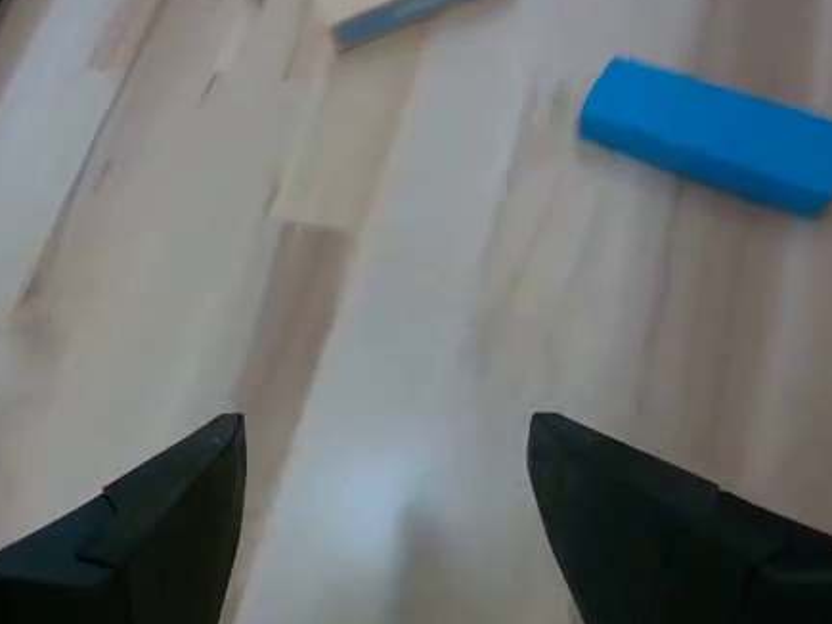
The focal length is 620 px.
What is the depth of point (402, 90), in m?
0.236
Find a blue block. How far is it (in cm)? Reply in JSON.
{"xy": [741, 142], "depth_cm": 18.3}
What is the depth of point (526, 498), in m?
0.181
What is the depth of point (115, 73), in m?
0.277
